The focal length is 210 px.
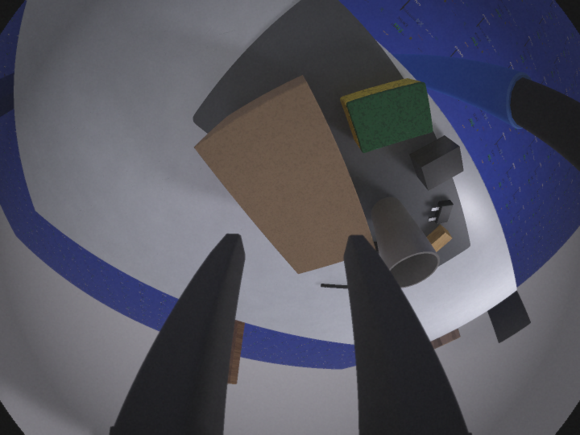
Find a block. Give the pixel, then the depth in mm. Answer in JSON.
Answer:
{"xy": [437, 162], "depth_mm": 206}

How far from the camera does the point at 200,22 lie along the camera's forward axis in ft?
0.47

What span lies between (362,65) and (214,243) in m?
0.35

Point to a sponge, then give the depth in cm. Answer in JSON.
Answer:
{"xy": [388, 113], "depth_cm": 17.5}

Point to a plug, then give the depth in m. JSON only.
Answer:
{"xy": [441, 212], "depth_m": 0.283}

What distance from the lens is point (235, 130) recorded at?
13.9 cm

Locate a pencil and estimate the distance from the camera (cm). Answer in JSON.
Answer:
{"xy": [333, 286], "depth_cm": 43.7}

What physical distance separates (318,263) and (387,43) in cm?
87.3

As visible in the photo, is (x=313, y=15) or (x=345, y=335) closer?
(x=313, y=15)

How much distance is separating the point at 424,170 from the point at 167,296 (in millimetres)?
2534

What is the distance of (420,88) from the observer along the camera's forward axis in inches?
6.01

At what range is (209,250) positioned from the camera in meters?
0.38

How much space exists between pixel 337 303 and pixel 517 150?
1.50m

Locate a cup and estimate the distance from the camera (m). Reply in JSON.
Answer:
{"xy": [403, 243], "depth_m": 0.213}

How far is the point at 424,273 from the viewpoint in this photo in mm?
232

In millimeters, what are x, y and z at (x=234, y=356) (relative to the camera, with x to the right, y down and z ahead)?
(-351, 872, 1111)

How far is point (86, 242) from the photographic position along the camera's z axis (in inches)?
15.81

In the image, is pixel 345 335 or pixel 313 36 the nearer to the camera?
pixel 313 36

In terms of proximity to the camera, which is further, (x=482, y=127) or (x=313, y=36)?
(x=482, y=127)

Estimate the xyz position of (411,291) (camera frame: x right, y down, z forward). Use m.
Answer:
(0.319, 0.194, 0.476)

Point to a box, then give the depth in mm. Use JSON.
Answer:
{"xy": [288, 176], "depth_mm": 163}

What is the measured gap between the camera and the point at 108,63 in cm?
15.3

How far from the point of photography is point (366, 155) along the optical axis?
247mm
